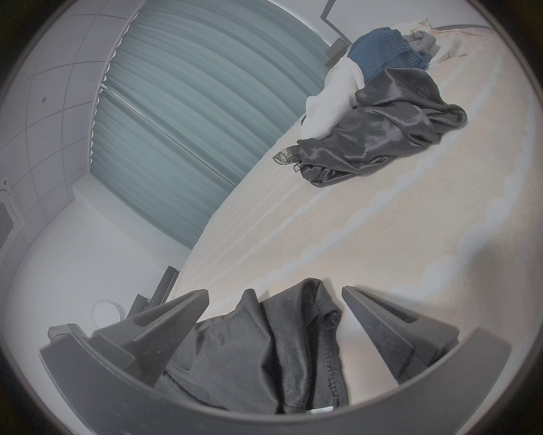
| the surface at (312,251) depth (cm) | 14.8 |
| the surface at (320,157)–the surface at (392,130) distance (cm) | 9.2 |
| the surface at (320,157) depth value (cm) | 17.8 |
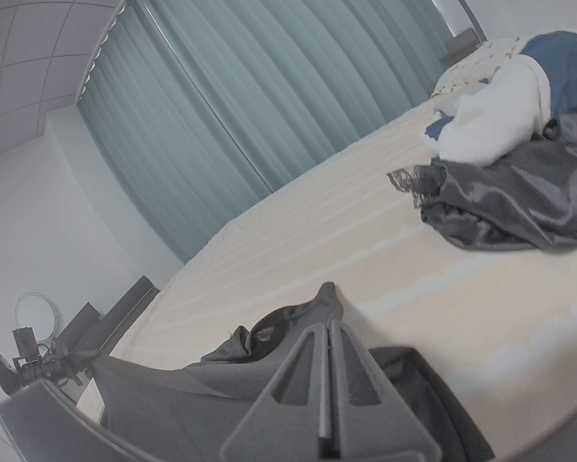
| the surface at (285,142) depth (cm) | 135.7 |
| the surface at (250,181)–the surface at (412,239) distance (cm) | 152.0 |
| the surface at (258,43) depth value (cm) | 103.4 |
